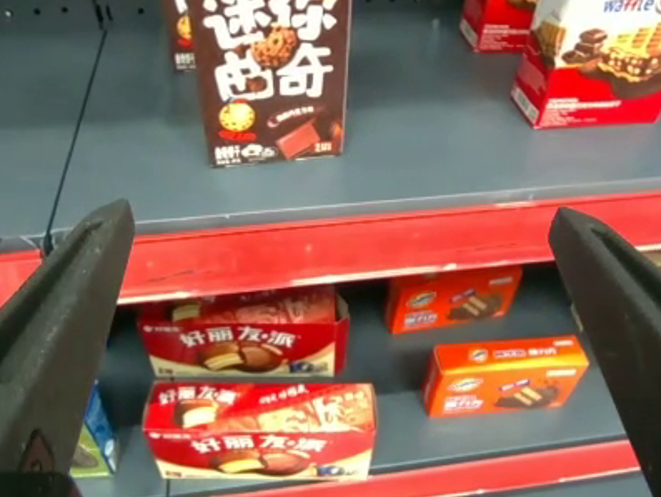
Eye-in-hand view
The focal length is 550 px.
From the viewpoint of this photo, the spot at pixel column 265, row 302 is 642mm away.
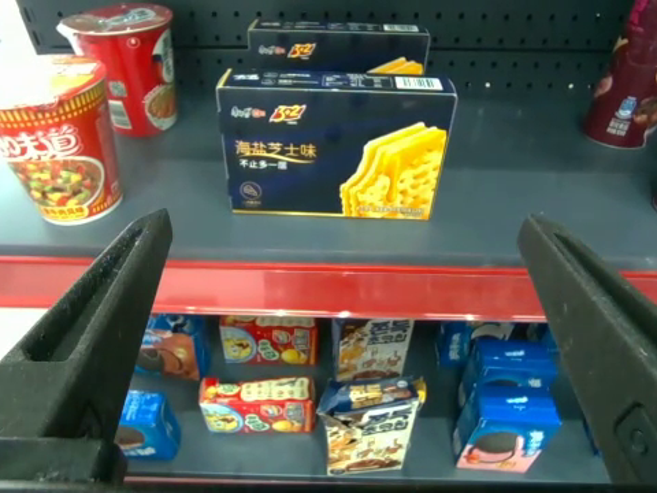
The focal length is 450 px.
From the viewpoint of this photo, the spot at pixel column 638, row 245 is 342mm away.
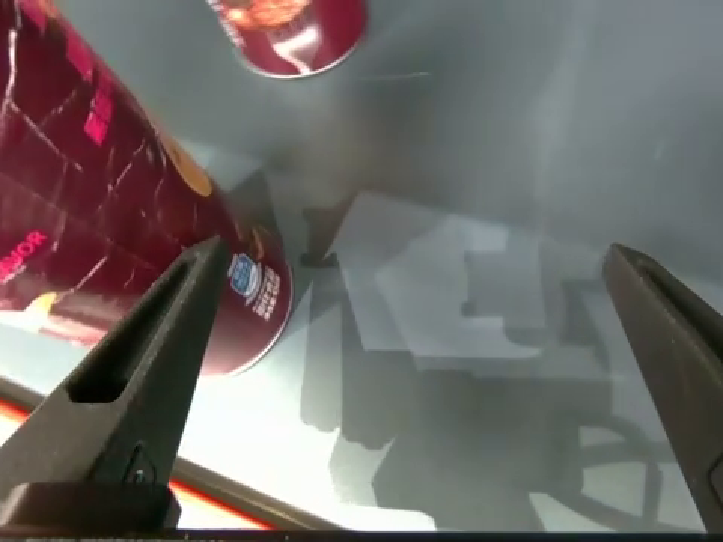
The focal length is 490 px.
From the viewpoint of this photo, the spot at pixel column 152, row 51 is 290mm away.
